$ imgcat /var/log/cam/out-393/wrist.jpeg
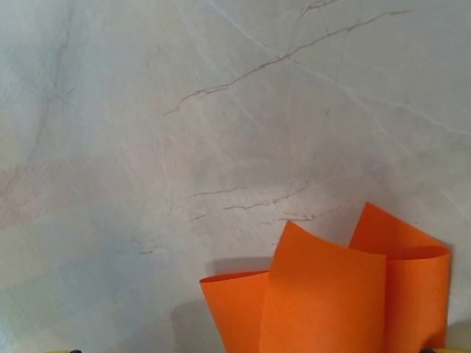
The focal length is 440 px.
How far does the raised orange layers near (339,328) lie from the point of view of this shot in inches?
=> 3.2 inches
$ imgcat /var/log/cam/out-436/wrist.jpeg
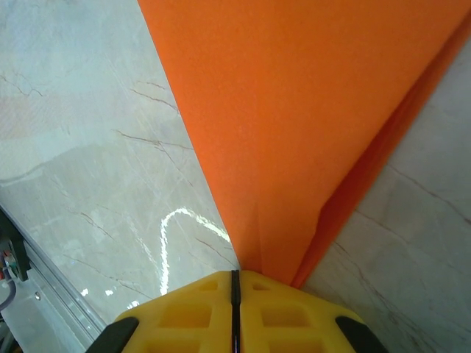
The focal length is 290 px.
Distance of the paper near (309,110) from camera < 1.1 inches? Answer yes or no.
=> no
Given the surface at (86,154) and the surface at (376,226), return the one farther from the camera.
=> the surface at (86,154)
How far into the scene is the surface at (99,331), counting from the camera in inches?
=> 8.8 inches
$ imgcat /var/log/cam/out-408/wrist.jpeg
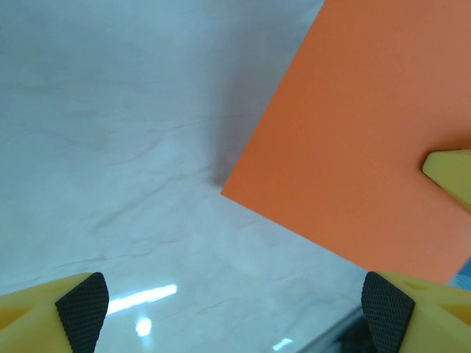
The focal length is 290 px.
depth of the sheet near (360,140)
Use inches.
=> 7.5 inches
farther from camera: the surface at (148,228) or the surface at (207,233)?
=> the surface at (207,233)
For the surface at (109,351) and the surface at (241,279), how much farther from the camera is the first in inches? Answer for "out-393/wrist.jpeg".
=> 3.3 inches
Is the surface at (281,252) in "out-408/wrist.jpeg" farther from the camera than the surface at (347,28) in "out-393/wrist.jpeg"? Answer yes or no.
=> yes
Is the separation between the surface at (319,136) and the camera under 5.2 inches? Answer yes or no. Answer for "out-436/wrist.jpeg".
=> yes
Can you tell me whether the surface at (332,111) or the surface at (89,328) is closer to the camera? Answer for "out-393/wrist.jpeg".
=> the surface at (332,111)
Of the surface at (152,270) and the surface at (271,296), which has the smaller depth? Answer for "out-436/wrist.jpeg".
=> the surface at (271,296)
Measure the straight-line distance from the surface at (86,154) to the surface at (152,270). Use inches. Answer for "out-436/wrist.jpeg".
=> 2.5 inches
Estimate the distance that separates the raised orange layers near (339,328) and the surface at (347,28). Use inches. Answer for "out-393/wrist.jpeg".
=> 2.3 inches
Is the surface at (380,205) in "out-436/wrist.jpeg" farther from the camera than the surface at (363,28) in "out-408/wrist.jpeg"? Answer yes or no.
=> no
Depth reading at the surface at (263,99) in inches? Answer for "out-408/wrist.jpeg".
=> 11.0 inches
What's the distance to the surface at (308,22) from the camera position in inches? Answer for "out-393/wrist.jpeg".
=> 3.5 inches
